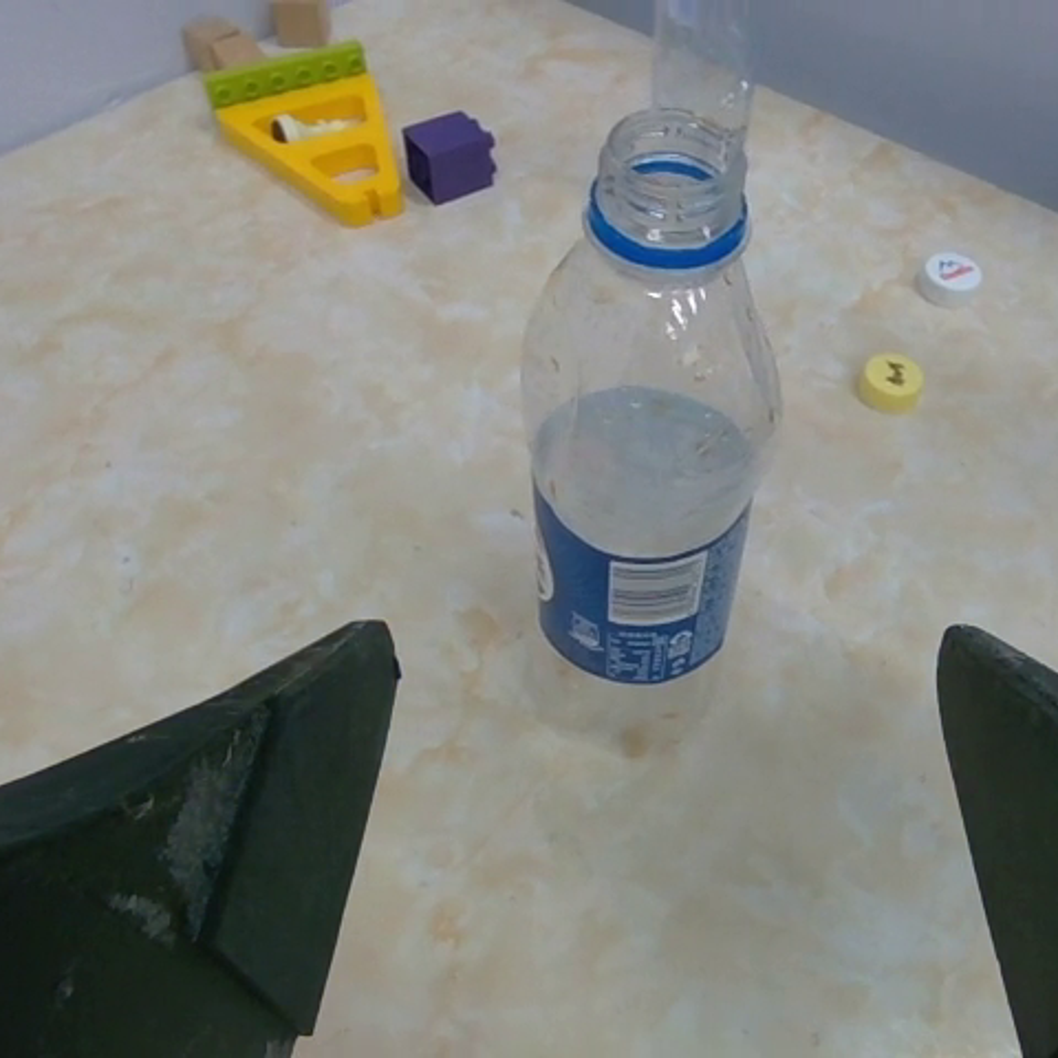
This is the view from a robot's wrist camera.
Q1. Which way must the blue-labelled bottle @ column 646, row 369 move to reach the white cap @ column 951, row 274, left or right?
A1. right

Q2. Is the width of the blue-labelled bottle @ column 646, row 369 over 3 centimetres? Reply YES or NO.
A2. YES

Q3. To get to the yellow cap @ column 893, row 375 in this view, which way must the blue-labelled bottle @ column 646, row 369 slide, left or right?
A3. right

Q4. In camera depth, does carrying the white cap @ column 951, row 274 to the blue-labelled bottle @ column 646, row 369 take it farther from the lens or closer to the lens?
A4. closer

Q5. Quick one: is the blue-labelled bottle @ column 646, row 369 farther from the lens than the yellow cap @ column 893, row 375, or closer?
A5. closer

